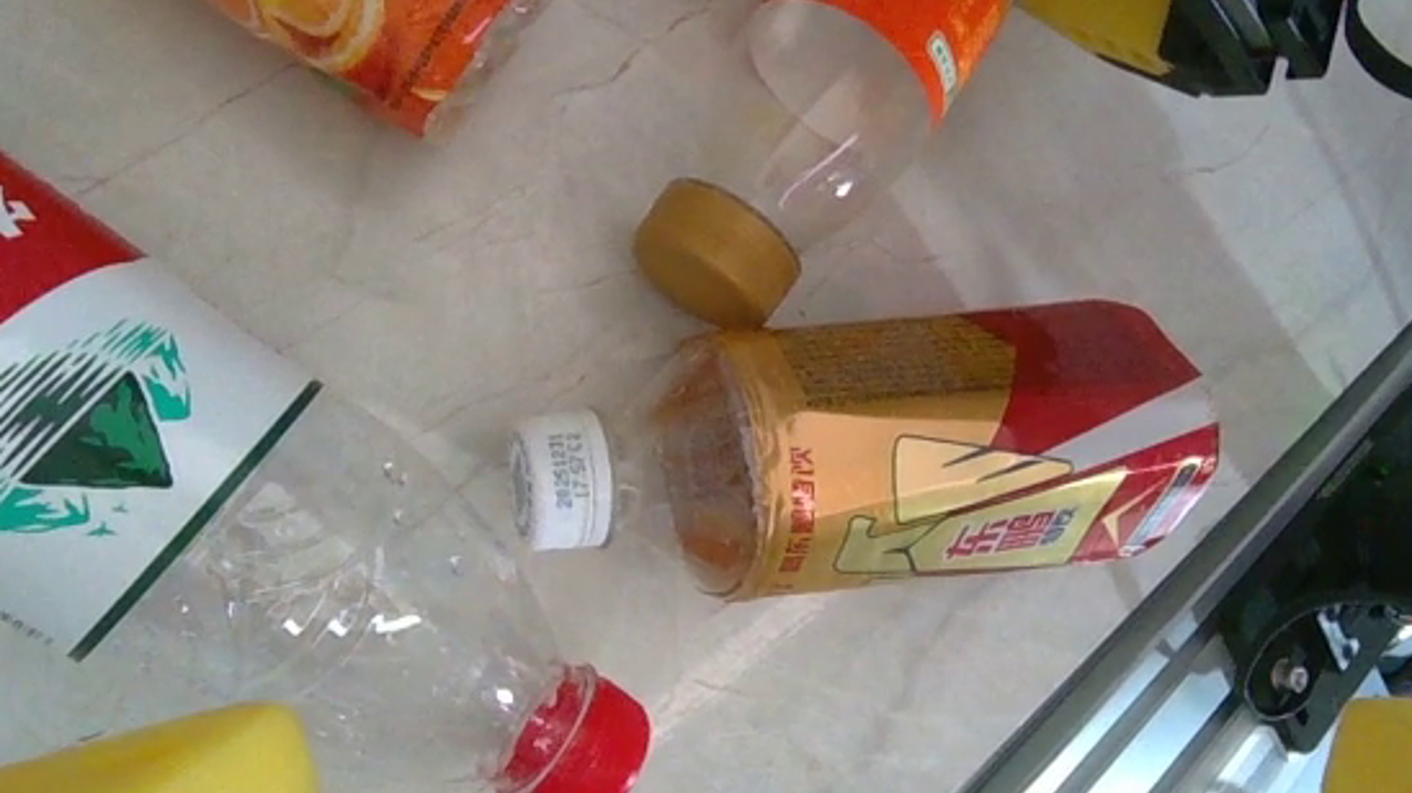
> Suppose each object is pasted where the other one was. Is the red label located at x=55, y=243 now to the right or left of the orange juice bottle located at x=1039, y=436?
Right.
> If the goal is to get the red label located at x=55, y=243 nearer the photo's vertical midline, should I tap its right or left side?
Left.
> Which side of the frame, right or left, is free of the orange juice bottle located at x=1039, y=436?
Left.
